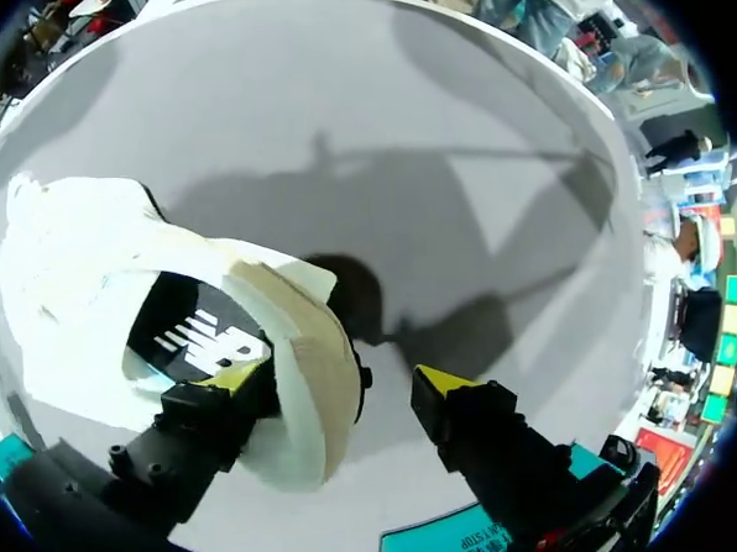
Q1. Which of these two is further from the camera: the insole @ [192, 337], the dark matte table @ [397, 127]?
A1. the dark matte table

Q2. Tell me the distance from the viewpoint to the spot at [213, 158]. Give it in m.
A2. approx. 0.142 m

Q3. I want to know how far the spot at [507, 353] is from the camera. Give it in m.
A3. approx. 0.209 m

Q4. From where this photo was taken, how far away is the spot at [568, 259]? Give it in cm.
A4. approx. 22.8 cm

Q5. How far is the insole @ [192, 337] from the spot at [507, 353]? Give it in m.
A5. approx. 0.251 m

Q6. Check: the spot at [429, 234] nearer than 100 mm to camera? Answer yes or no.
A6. no

